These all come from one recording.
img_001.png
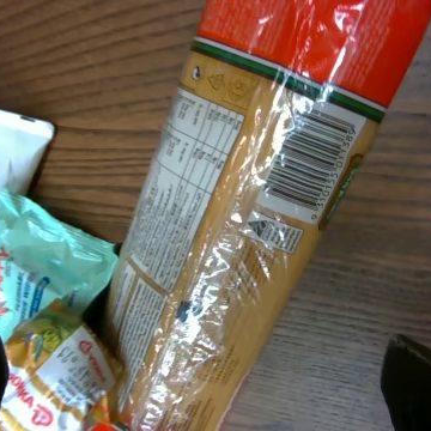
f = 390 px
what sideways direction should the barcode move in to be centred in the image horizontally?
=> left
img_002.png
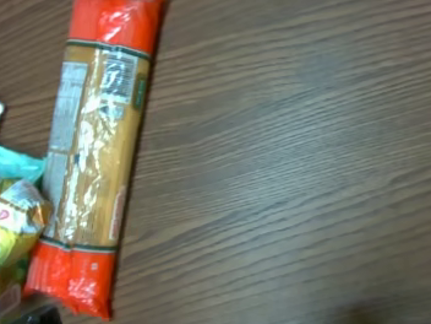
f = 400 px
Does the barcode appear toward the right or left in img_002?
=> left
